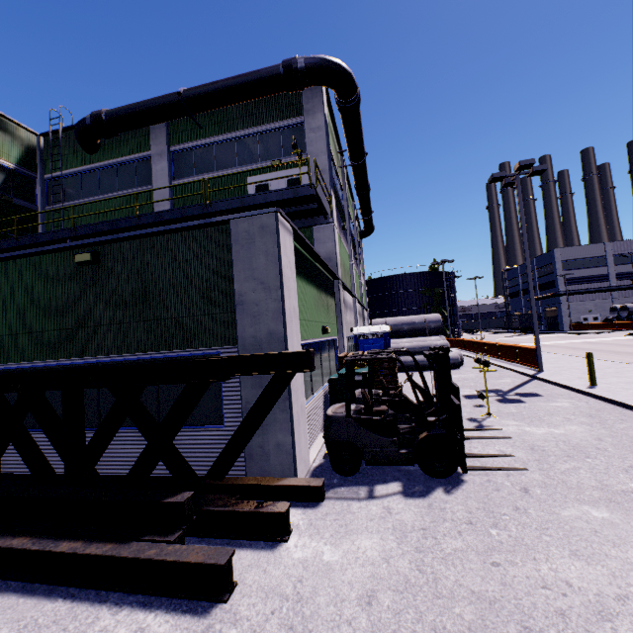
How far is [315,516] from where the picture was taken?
15.6 feet

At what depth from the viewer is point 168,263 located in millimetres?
6574

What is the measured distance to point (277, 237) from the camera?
588 cm

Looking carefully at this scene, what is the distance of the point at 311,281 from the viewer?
9.23m

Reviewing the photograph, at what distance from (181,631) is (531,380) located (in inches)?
605

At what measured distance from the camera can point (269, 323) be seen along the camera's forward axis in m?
5.82

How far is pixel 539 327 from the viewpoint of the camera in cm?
6631

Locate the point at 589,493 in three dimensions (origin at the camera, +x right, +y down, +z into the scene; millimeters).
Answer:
(4158, 2684, 4812)

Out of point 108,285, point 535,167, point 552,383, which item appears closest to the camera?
point 108,285

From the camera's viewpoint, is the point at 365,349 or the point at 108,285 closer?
the point at 108,285

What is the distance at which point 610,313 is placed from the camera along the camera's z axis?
1913 inches

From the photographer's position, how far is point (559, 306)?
2272 inches

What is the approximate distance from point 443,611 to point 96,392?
24.0ft

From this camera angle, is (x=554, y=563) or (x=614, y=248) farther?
(x=614, y=248)

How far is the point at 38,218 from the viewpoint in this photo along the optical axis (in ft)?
57.0

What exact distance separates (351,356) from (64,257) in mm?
6837

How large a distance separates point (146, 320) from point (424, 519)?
618 cm

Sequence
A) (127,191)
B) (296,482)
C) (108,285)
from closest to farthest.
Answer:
(296,482) → (108,285) → (127,191)

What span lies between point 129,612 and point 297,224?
13.0 meters

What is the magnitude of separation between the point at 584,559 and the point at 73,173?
77.7 feet

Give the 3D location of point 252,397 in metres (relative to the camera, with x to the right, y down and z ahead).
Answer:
(-1.18, 1.49, 5.83)

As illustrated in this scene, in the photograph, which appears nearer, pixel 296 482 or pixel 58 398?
pixel 296 482

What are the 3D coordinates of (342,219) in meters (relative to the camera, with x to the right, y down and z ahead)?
(1.64, -6.09, 19.80)
